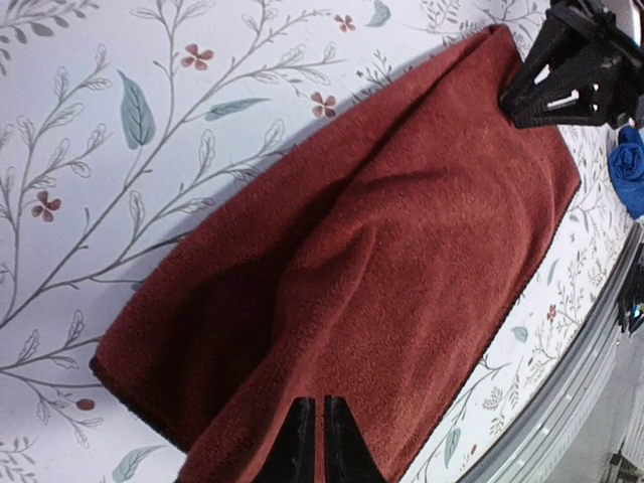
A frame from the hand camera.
Is the cloth at [403, 231] or the point at [492, 143] the nearer one? -> The cloth at [403, 231] is closest.
Give the 3D distance separating the point at [492, 143] and the point at [272, 274]. -> Around 6.3 inches, point to point.
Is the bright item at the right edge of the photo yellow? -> No, the item at the right edge of the photo is blue.
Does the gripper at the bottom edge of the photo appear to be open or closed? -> The gripper at the bottom edge appears to be nearly closed, with only a narrow gap between its two dark fingers.
Relative to the camera, is the point at [261, 240] farther off than the point at [424, 179]? -> no
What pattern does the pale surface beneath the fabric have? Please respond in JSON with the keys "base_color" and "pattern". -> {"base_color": "white", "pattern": "floral and leafy vines"}
Tell me if the point at [283, 120] is farther away than the point at [107, 182]. -> yes
